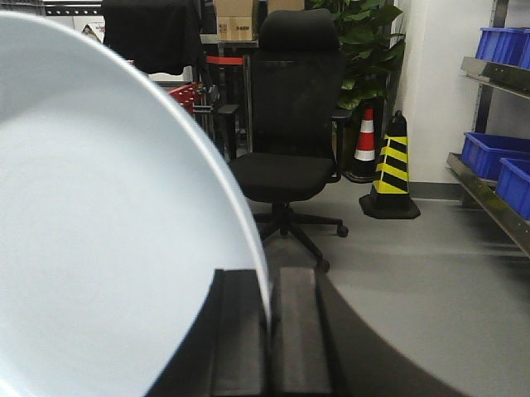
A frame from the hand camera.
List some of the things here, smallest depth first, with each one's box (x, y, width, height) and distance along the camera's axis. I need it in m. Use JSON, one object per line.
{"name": "metal shelf rack", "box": [447, 0, 83, 256], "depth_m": 1.730}
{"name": "blue plastic bin", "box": [476, 27, 52, 38], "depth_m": 1.882}
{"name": "black office chair", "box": [229, 9, 119, 262], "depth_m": 2.016}
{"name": "blue plastic bin", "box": [461, 132, 69, 48], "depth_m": 2.076}
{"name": "black cloth", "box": [101, 0, 105, 75], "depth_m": 2.099}
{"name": "black yellow warning cone", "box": [359, 111, 62, 108], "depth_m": 2.475}
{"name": "cardboard box", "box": [214, 0, 45, 41], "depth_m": 2.892}
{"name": "orange traffic cone", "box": [343, 108, 32, 75], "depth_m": 3.001}

